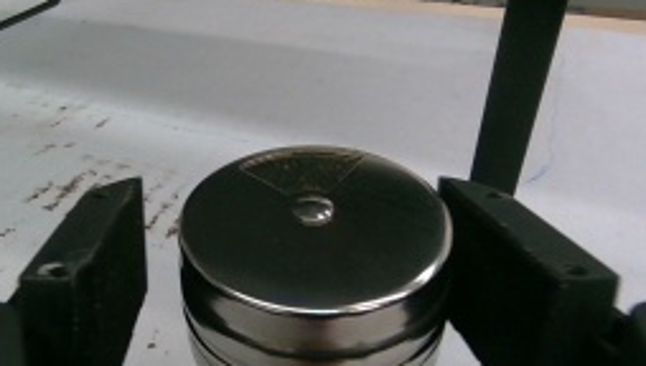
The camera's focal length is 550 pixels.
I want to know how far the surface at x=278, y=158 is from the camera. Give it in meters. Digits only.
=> 0.083
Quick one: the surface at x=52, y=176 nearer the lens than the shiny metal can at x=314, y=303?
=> no
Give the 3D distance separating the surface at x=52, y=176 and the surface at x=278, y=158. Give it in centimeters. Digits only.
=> 18.0
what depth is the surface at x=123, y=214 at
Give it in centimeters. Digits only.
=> 8.3
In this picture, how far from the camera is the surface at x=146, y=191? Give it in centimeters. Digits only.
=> 21.9
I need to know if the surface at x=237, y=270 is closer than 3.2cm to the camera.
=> no
